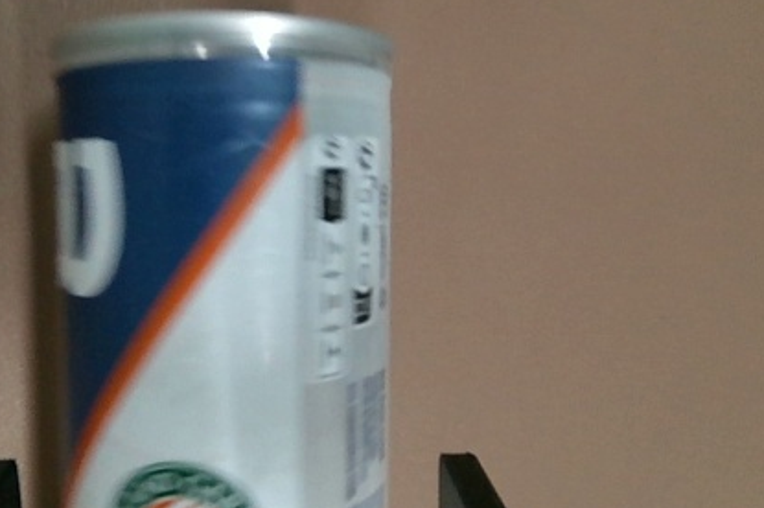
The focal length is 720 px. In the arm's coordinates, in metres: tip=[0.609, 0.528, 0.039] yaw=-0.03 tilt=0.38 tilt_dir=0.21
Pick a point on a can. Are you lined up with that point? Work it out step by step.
Can: pixel (221, 376)
Going straight down, the gripper lands at: (231, 472)
Error right in the picture ~ -0.011 m
Error up in the picture ~ 0.031 m
Picture right, in the arm's axes = (cos(yaw), sin(yaw)) = (cos(-0.03), sin(-0.03)) = (1.000, -0.030)
Picture up, in the arm's axes = (-sin(yaw), cos(yaw)) = (0.030, 1.000)
Move = error right * picture right + error up * picture up = -0.011 * (1.000, -0.030) + 0.031 * (0.030, 1.000) = (-0.010, 0.031) m
New position = tip + move = (0.609, 0.528) + (-0.010, 0.031) = (0.599, 0.559) m
Distance to move = sqrt((-0.010)**2 + 0.031**2) = 0.033 m
Lined up (within 0.02 m)? 0.033 >= 0.02, so no
